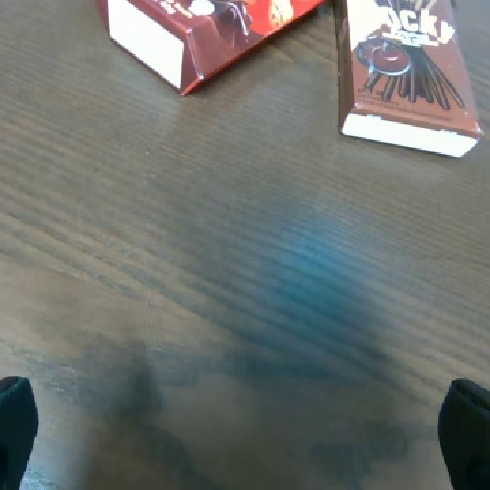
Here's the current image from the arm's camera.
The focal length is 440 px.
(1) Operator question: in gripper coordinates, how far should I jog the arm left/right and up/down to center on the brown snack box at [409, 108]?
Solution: 9.5 centimeters to the right / 3.4 centimeters up
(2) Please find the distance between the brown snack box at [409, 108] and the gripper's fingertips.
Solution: 20.3 centimeters
